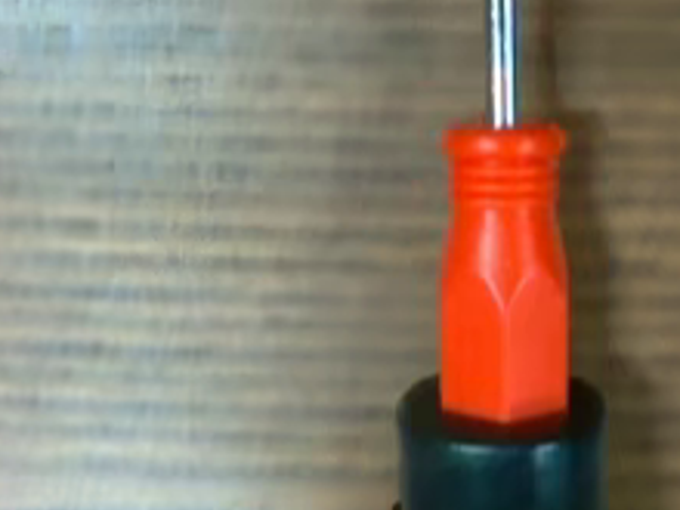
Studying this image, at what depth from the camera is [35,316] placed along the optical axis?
102mm

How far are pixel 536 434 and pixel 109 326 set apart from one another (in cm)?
4.4

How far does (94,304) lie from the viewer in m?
0.10

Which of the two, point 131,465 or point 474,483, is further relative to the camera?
point 131,465

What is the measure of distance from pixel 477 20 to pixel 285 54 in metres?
0.02

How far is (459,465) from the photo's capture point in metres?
0.08

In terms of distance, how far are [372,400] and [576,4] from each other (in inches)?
1.65

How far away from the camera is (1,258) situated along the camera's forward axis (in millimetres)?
101

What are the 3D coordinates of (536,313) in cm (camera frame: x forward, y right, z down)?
(7.8, 1.6, 0.5)

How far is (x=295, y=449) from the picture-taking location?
10.1cm

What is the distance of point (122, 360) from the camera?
0.10 m

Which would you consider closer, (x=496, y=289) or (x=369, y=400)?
(x=496, y=289)

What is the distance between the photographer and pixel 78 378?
10.3 cm

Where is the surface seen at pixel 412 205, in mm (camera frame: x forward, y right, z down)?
(93, 7, -5)

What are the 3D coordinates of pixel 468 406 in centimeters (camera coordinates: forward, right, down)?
(8.0, 1.0, 1.2)

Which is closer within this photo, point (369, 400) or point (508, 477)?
point (508, 477)

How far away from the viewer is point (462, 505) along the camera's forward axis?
79 mm

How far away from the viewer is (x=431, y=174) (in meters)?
0.09

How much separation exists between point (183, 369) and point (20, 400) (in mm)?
17

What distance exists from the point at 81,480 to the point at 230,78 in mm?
43
